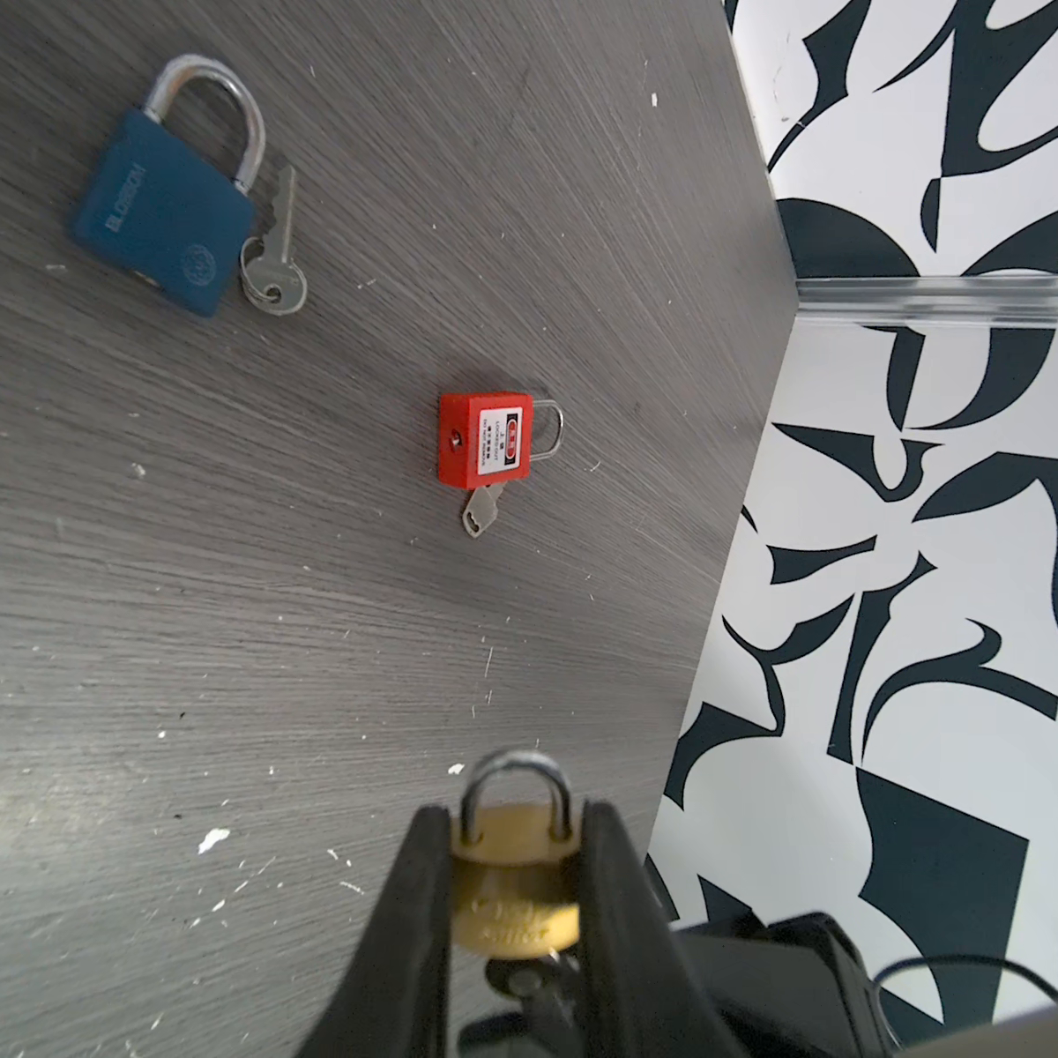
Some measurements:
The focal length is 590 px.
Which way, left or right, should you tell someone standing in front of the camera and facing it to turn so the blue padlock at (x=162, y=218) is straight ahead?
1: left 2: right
2
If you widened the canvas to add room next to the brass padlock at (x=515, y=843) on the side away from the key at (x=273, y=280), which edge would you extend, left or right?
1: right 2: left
1
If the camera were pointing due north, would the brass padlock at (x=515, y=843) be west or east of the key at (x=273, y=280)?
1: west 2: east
2
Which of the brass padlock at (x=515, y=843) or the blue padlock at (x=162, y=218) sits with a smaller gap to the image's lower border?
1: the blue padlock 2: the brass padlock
2
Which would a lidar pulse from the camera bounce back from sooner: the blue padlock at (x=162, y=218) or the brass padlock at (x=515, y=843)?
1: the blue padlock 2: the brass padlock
2
